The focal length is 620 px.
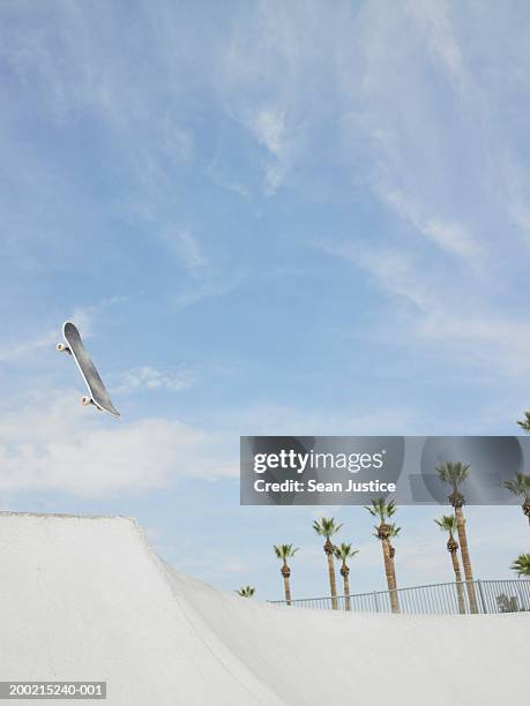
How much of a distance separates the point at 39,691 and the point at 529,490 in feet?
141

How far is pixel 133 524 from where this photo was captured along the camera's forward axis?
38.7 feet

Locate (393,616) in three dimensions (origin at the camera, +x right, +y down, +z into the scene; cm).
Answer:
(339, 699, 1648)

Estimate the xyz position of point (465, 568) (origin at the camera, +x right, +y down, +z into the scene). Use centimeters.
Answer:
(1493, 1600, 4625)

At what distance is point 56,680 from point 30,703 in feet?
1.42

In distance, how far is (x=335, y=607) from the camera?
18.3 meters

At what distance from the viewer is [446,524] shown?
5353cm

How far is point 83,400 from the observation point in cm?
991

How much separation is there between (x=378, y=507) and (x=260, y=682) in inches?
1732

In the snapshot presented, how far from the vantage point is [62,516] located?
1109 centimetres

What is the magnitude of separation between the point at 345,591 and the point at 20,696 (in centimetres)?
5305

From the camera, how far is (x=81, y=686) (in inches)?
327

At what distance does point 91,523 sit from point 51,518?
741 mm

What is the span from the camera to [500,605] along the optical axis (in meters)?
18.5

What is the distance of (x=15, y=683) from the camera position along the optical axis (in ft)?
26.5

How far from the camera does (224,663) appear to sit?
9656 millimetres

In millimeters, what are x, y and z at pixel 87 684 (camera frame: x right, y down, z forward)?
(-2392, 4466, 8375)
